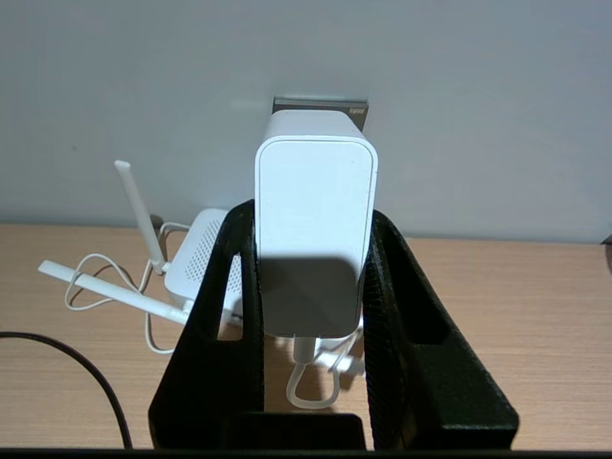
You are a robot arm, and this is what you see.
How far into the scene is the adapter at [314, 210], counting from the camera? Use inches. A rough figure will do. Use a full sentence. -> The adapter at [314, 210] has a depth from the camera of 4 in.
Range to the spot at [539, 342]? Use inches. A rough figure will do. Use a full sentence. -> In camera coordinates, the spot at [539, 342] has a depth of 18 in.
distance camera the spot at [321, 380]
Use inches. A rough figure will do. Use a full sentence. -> From where the picture was taken, the spot at [321, 380] is about 16 in away.
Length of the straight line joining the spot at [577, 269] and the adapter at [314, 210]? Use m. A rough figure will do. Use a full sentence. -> The real-world distance between the spot at [577, 269] and the adapter at [314, 210] is approximately 0.52 m.
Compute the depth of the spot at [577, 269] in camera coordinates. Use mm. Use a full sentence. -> Relative to the camera, the spot at [577, 269] sits at a depth of 514 mm.
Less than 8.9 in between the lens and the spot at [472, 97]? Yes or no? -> No
